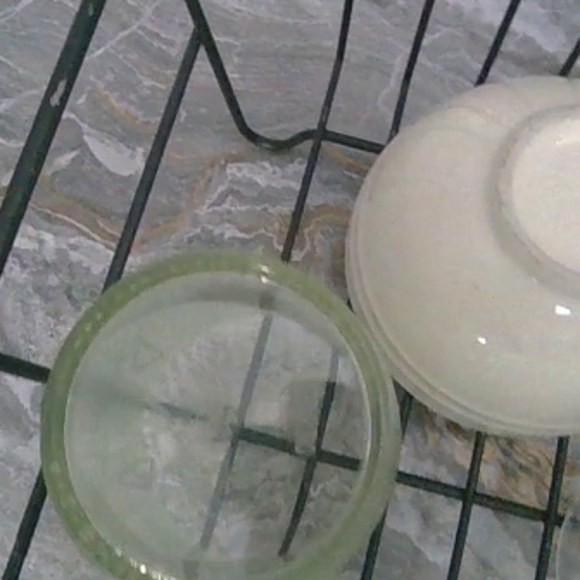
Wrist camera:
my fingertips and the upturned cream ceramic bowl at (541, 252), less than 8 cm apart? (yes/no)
No
